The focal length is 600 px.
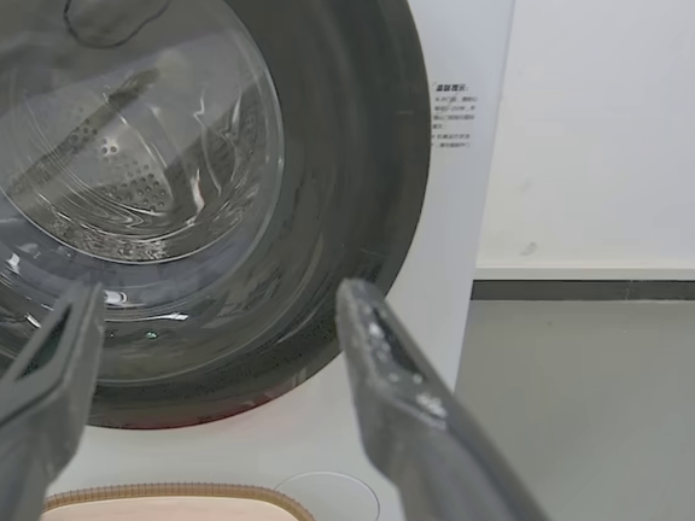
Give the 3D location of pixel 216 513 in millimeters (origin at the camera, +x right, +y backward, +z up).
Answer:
(-129, -577, -252)

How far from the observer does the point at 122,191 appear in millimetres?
498

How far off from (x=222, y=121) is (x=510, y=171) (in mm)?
731

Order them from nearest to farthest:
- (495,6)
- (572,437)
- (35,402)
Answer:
(35,402), (495,6), (572,437)

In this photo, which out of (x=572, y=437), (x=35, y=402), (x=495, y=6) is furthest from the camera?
(x=572, y=437)

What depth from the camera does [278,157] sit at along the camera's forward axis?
17.49 inches

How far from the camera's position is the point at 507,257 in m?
1.18

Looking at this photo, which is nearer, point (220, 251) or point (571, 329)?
point (220, 251)

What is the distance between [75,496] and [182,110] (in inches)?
15.11

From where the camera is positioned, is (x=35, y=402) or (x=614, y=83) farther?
(x=614, y=83)

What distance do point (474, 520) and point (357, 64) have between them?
1.138 feet

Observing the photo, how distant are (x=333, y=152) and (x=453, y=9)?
0.12 meters

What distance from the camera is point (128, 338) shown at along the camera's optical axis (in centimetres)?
49.9

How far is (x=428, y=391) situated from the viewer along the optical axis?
87 millimetres

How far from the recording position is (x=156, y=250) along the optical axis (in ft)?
1.70

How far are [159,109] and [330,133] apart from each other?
0.15 meters

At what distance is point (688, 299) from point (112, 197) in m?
1.14

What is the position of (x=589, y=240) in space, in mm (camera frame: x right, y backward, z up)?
(420, -1177, 36)

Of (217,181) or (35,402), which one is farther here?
(217,181)

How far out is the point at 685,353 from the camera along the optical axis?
1105 millimetres

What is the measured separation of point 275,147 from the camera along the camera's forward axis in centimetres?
44.3

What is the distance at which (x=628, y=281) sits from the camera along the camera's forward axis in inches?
48.10

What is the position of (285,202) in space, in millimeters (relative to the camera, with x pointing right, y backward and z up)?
(-47, -451, 45)
